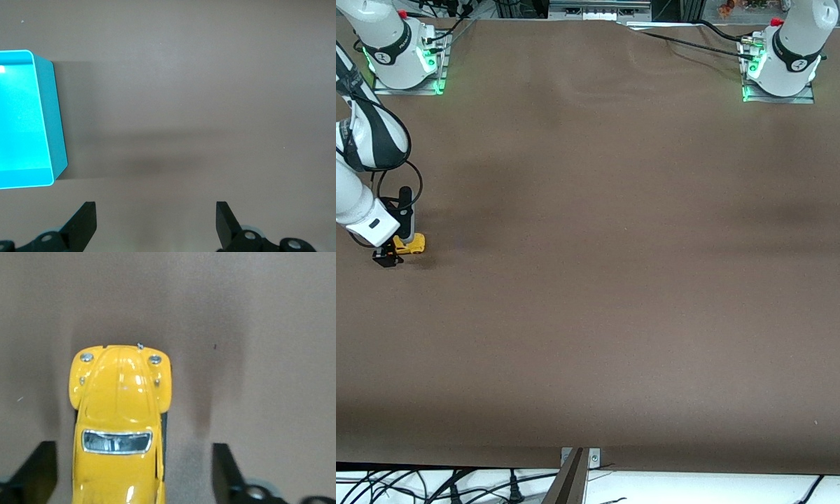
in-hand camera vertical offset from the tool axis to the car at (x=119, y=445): up 0.018 metres
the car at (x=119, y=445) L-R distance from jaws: left 0.006 metres
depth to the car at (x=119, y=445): 0.134 metres
